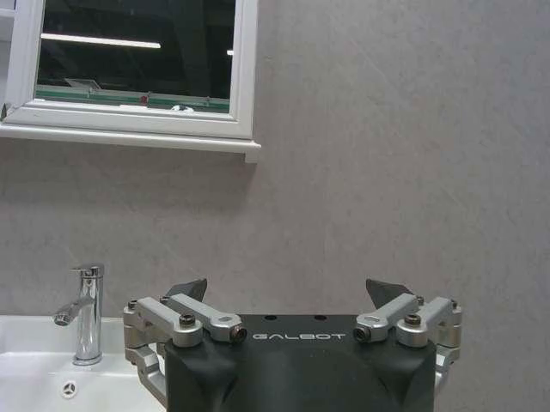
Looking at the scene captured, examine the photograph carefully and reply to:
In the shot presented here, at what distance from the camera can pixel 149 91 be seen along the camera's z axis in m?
0.69

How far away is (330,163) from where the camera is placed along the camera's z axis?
2.539 feet

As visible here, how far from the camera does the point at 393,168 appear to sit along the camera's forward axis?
78.3 centimetres

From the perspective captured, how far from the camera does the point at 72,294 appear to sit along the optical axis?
71.6 cm

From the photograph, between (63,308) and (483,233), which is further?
(483,233)

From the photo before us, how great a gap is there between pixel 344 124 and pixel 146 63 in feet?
1.48

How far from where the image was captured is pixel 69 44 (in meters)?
0.68

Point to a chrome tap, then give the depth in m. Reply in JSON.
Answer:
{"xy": [83, 313], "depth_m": 0.632}

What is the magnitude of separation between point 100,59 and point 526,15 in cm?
100.2

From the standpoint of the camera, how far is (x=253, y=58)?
2.231ft

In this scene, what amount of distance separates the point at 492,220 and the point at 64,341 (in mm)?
984

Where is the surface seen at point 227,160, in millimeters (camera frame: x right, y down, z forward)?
(-99, -109, 758)

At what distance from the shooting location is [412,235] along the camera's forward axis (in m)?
0.78

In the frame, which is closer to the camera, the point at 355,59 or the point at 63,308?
the point at 63,308

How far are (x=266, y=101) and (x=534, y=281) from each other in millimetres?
763

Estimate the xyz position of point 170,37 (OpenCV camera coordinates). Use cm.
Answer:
(-21.2, -36.2, 70.3)

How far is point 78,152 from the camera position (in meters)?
0.73
